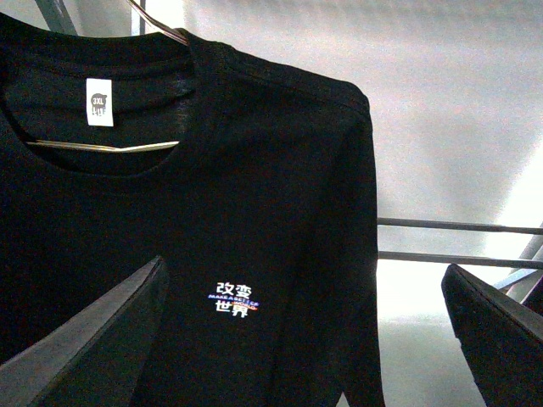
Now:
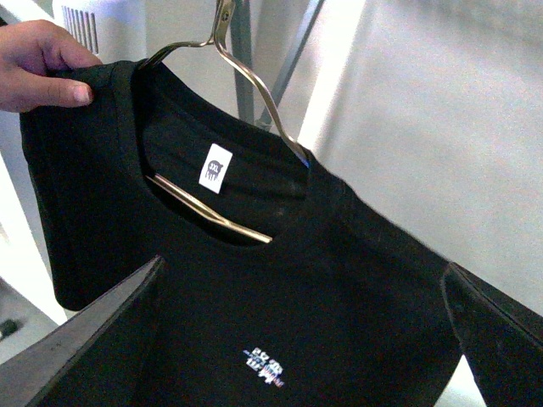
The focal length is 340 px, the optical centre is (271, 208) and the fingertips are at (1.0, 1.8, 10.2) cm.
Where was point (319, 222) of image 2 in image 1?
[212, 88]
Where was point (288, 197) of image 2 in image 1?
[181, 98]
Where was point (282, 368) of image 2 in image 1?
[250, 286]
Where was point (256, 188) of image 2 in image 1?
[147, 103]
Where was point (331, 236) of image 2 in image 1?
[229, 98]
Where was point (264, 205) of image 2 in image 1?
[161, 116]
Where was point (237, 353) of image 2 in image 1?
[202, 303]
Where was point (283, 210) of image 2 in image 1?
[181, 113]
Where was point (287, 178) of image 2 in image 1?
[171, 78]
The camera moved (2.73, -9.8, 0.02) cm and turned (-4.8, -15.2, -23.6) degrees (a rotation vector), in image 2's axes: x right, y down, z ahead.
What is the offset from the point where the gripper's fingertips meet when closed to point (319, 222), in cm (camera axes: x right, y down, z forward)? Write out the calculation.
Match in image 1: (212, 88)
Lens distortion: small
With the camera's turn undone = (212, 88) rotated by (4.8, 15.2, 23.6) degrees = (361, 59)
Shift in y = 59 - 222 = -163 px
Pixels from centre = 59 - 208 = -149 px
Depth = (focal length · move down - pixels from centre · move ahead) / shift = (340 · (-9.8) - (-149) · 0.02) / (-163) = (-3332 - (-2.98)) / (-163) = -3329.02 / (-163) = 20.4 cm
Right of the camera = (x - centre x) · depth / focal length = (319 - 271) · 20.4 / 340 = 2.9 cm
Down from the camera = (y - centre y) · depth / focal length = (222 - 208) · 20.4 / 340 = 0.8 cm
Offset = (right, down, depth) - fingertips = (2.9, 0.8, 20.4) - (1.0, 1.8, 10.2) = (1.9, -1.0, 10.2) cm
Is that point where the fingertips would close? no
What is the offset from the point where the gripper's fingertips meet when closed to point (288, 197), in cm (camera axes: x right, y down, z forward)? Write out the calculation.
Match in image 1: (181, 98)
Lens distortion: small
With the camera's turn undone = (181, 98) rotated by (4.8, 15.2, 23.6) degrees = (327, 59)
Shift in y = 59 - 197 = -138 px
Pixels from centre = 59 - 208 = -149 px
Depth = (focal length · move down - pixels from centre · move ahead) / shift = (340 · (-9.8) - (-149) · 0.02) / (-138) = (-3332 - (-2.98)) / (-138) = -3329.02 / (-138) = 24.1 cm
Right of the camera = (x - centre x) · depth / focal length = (288 - 271) · 24.1 / 340 = 1.2 cm
Down from the camera = (y - centre y) · depth / focal length = (197 - 208) · 24.1 / 340 = -0.8 cm
Offset = (right, down, depth) - fingertips = (1.2, -0.8, 24.1) - (1.0, 1.8, 10.2) = (0.2, -2.6, 13.9) cm
Is that point where the fingertips would close? no
